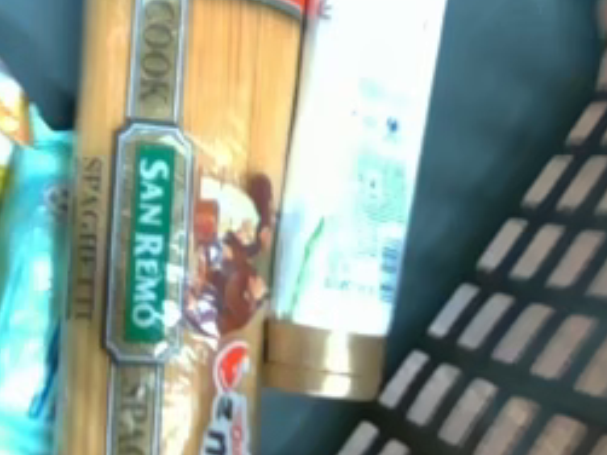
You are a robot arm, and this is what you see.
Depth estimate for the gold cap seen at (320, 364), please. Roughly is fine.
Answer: 29 cm.
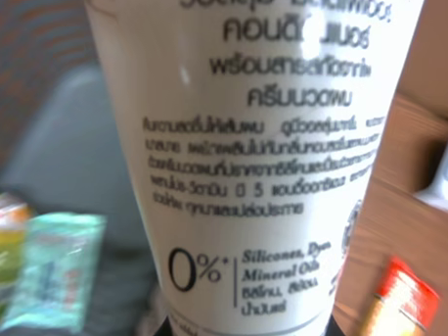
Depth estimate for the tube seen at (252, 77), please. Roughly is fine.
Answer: 4 cm.
